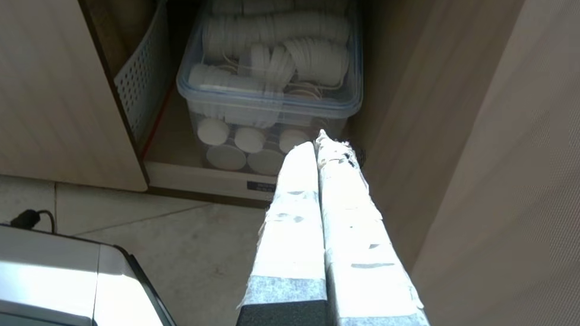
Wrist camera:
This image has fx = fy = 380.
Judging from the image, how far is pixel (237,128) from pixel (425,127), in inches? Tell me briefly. Going straight from pixel (237,128) to pixel (425,127) covers 14.1 in.
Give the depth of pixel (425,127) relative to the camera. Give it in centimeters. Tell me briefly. Pixel (425,127) lies at roughly 41.9 cm from the camera.
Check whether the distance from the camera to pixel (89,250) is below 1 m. yes
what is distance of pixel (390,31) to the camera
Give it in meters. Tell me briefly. The distance between the lens and pixel (390,31) is 0.582 m.
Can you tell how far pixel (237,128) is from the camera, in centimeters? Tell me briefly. The range from the camera to pixel (237,128) is 68.3 cm.
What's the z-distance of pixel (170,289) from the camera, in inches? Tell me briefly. Measured from the camera, pixel (170,289) is 28.0 in away.
